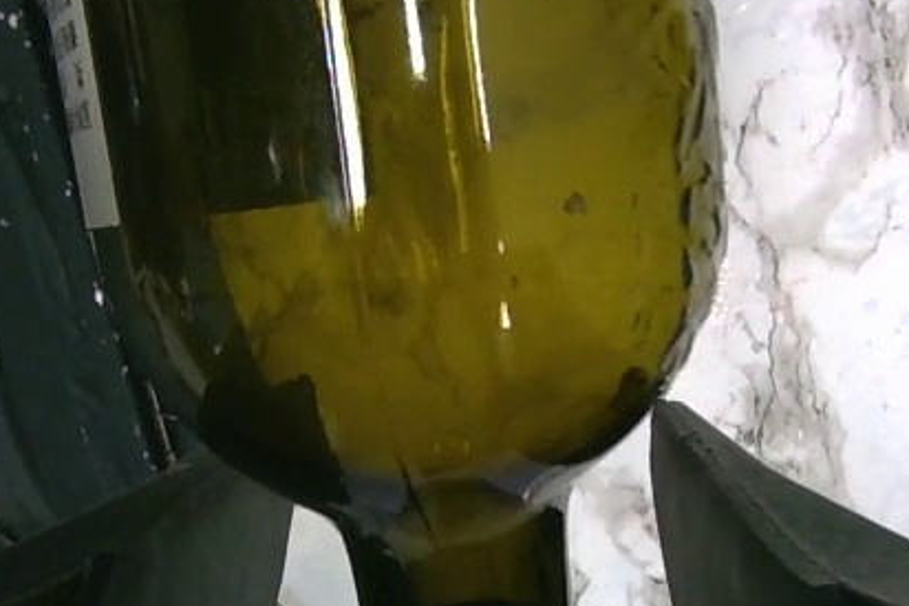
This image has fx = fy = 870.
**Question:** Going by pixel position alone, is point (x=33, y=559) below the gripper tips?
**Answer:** Yes.

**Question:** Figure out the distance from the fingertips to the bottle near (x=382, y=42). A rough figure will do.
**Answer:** That's about 9 cm.

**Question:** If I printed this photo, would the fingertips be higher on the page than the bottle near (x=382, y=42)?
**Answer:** No.

